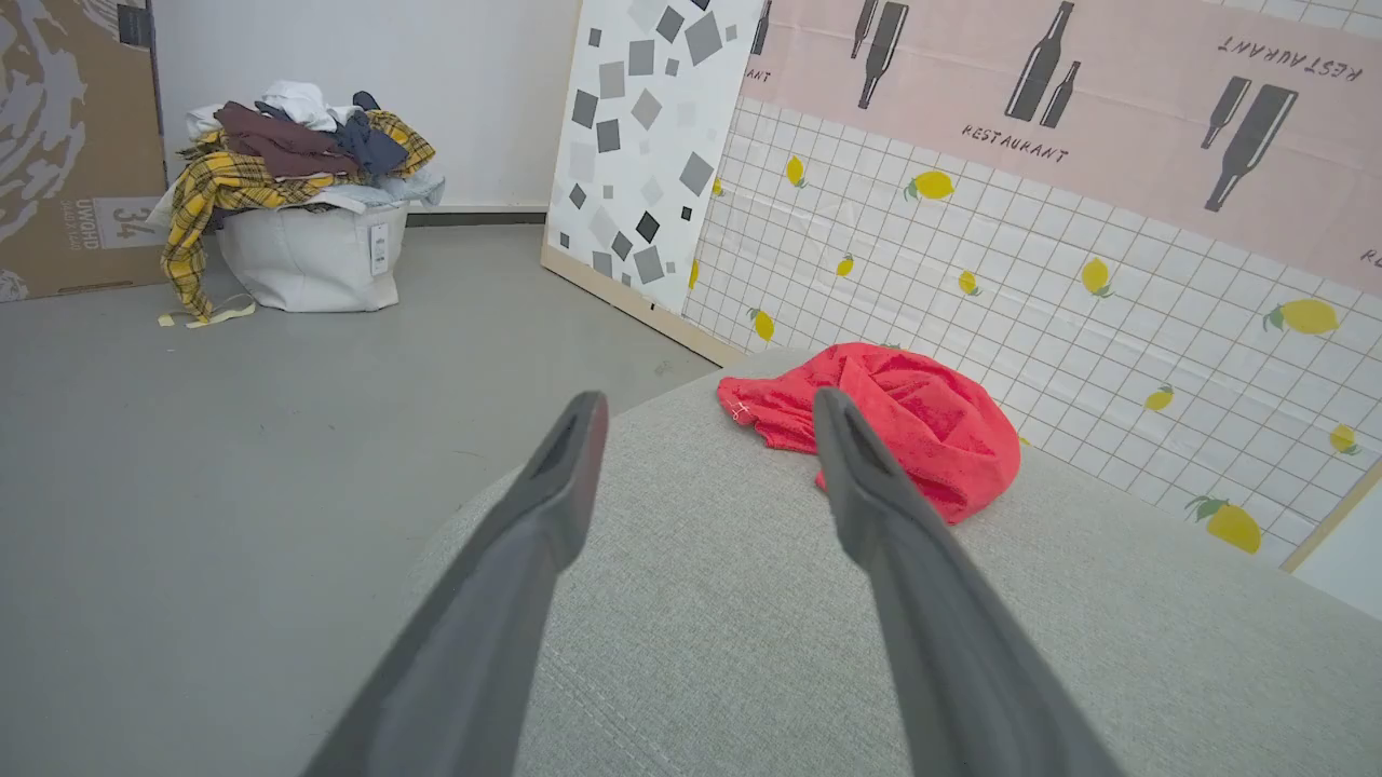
<question>Guess how far the garment @ (x=299, y=152) is from the lens.</question>
<answer>94.3 cm.</answer>
<question>How far is the white laundry bin @ (x=305, y=262) away from the garment @ (x=299, y=152)?</question>
<answer>22.3 cm.</answer>
<question>What's your best estimate of how long the white laundry bin @ (x=305, y=262) is?</question>
<answer>34.0 cm.</answer>
<question>Range to the white laundry bin @ (x=305, y=262)?</question>
<answer>105.2 cm.</answer>
